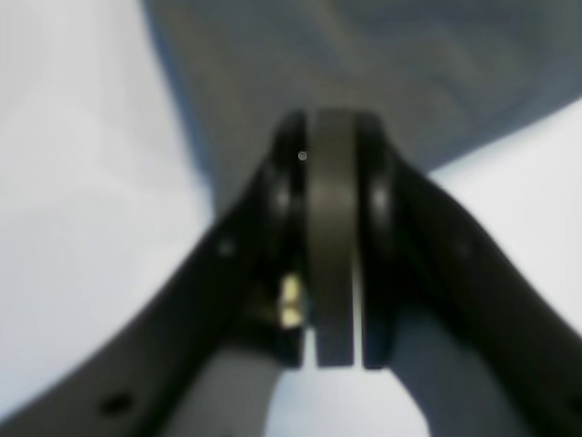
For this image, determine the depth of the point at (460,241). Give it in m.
The camera is 0.08 meters from the point at (460,241).

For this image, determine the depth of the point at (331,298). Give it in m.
The camera is 0.09 meters from the point at (331,298).

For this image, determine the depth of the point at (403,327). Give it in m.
The camera is 0.09 meters from the point at (403,327).

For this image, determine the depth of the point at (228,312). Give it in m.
The camera is 0.07 meters from the point at (228,312).

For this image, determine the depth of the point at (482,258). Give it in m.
The camera is 0.08 meters from the point at (482,258).

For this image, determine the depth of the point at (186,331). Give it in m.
The camera is 0.07 meters from the point at (186,331).

